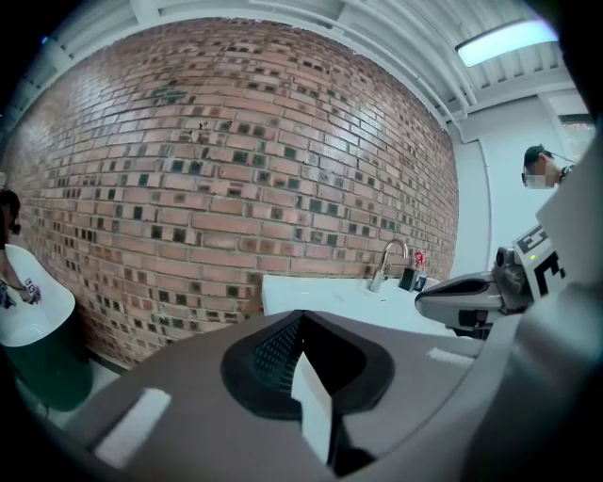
Does point column 331, row 175 appear closer to the camera than point column 248, row 152 in this picture?
Answer:
Nope.
Estimate depth: point column 232, row 192. Measure in m. Just the number.
Answer:
0.444
Please tell me the depth of point column 195, row 298 as seen from the camera. Measure in m. Just the number.
Answer:
0.435
What's the z-distance of point column 372, row 184 from the camera? Measure in m. Just the number.
Answer:
0.619
Give the depth of point column 319, row 287 relative to the camera. Measure in m. Just the number.
Answer:
0.540
